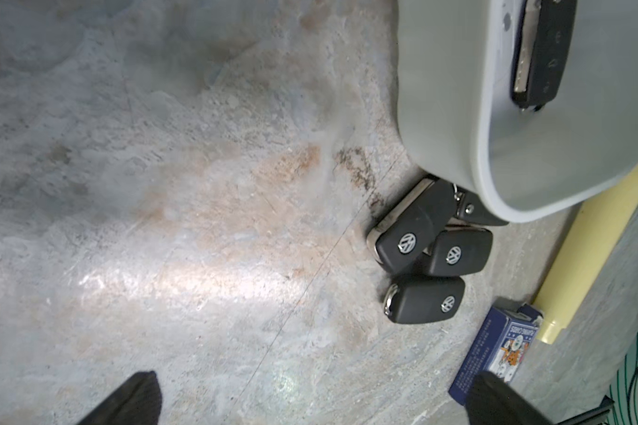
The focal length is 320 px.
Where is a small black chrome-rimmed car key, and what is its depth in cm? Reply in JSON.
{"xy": [458, 251], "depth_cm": 21.5}
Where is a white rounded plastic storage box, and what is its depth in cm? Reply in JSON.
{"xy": [543, 160], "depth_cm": 19.0}
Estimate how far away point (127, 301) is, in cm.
14.4
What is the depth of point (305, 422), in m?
0.222
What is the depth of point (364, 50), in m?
0.159
